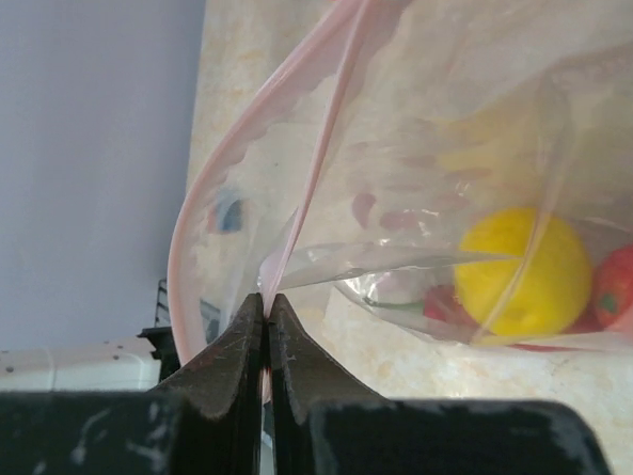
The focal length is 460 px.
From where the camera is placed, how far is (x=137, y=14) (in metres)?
0.738

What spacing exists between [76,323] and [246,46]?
0.533 meters

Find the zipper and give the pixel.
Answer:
(327,127)

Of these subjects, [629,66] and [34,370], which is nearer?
[629,66]

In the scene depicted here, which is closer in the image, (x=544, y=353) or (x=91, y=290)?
(x=544, y=353)

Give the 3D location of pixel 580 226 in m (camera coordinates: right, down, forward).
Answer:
(0.163, -0.007, 0.299)

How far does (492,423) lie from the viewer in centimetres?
3.4

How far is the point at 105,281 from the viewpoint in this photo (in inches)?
30.60

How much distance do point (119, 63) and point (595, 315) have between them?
74.1 centimetres

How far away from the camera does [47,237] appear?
70.5cm

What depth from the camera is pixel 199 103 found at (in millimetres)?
764

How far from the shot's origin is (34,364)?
429 millimetres

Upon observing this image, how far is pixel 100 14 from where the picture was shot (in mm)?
702

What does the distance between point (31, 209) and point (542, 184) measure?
699 millimetres

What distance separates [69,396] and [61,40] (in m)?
0.804

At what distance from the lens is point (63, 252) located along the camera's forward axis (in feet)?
2.378

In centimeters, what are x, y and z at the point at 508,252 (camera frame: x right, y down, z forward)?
(11.8, 0.9, 29.5)

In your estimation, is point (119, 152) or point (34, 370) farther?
point (119, 152)
